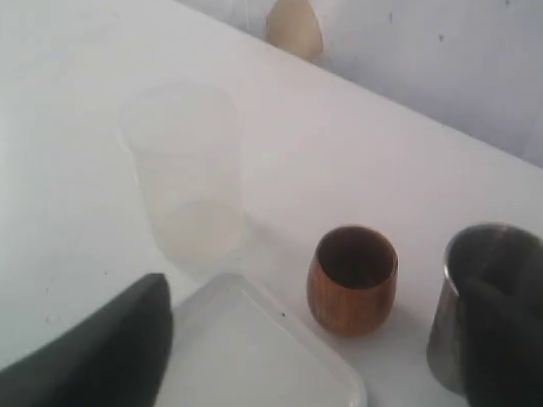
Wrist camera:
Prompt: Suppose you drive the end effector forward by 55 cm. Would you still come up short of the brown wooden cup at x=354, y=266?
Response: no

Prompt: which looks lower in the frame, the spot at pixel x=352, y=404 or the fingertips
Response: In the frame, the spot at pixel x=352, y=404 appears lower than the fingertips.

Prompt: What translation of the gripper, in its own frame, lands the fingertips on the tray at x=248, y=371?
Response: The TCP reaches the tray at x=248, y=371 after a tool-frame translation of 6.3 cm to the left, 20.6 cm down and 23.8 cm forward.

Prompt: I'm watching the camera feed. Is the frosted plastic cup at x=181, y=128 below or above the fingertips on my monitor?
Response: The frosted plastic cup at x=181, y=128 appears above the fingertips in the image.

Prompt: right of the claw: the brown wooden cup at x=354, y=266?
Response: yes

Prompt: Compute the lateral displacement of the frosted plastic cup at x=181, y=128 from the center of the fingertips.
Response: Seen from the wrist camera, the frosted plastic cup at x=181, y=128 is offset from the fingertips by 12.7 cm to the left.

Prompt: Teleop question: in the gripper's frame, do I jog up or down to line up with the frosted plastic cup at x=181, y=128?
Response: In the end effector's frame, pointing straight at the frosted plastic cup at x=181, y=128 requires the gripper to move down.

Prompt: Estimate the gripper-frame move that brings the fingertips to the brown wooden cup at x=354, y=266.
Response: Using the gripper's own axes, the move from the fingertips to the brown wooden cup at x=354, y=266 is 2.4 cm to the right, 14.5 cm down and 29.5 cm forward.

